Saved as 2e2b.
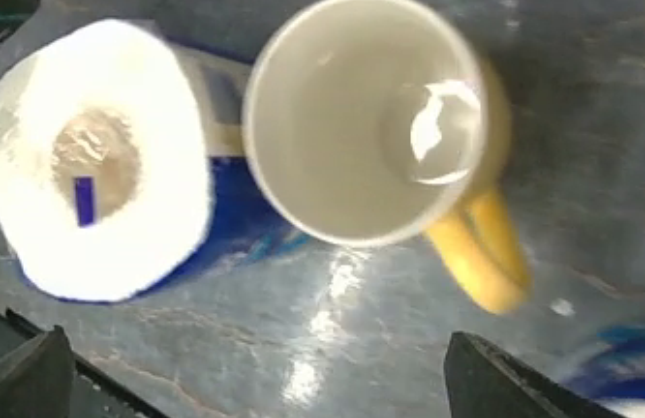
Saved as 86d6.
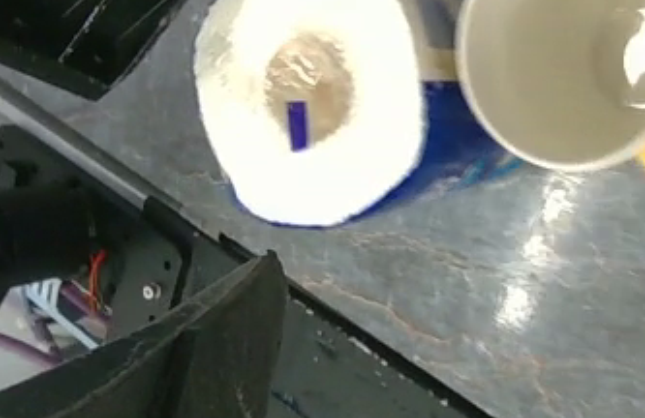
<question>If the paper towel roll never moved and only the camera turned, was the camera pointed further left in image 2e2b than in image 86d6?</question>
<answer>no</answer>
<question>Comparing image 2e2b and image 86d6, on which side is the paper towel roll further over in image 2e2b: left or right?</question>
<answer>left</answer>
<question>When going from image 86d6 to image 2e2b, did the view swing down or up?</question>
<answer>up</answer>
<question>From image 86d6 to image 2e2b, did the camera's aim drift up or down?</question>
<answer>up</answer>
